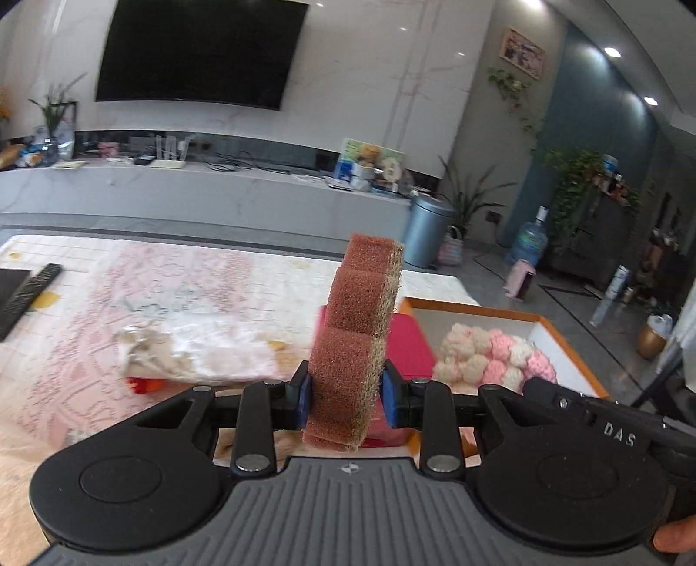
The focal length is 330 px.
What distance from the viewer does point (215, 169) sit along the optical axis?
5.285ft

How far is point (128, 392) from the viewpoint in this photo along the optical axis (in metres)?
0.31

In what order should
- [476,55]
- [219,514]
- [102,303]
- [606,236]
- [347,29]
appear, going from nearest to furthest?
[219,514] < [102,303] < [347,29] < [476,55] < [606,236]

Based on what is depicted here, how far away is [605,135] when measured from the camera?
2.11 m

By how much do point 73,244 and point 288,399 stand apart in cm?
72.3

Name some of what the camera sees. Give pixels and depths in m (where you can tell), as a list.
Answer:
- crumpled plastic bag (192, 348): 0.322 m
- pink patterned cloth (131, 305): 0.431 m
- brown bear-shaped sponge (355, 331): 0.137 m
- orange box (566, 348): 0.445 m
- remote (31, 292)

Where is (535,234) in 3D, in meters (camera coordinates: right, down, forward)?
(1.488, -0.460, 2.281)

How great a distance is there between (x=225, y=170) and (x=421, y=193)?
1.17m

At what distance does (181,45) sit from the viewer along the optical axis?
3.980ft

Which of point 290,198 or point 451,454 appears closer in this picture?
point 451,454

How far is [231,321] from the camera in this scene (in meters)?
0.42

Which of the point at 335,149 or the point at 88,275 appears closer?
the point at 88,275

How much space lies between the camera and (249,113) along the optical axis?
1631 millimetres

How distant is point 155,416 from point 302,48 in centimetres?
200.9

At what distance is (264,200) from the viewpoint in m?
1.71

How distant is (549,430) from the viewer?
0.06 m

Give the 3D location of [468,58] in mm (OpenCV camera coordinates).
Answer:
(795, -1571, 1659)

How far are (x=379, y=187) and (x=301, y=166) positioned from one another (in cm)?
50.8
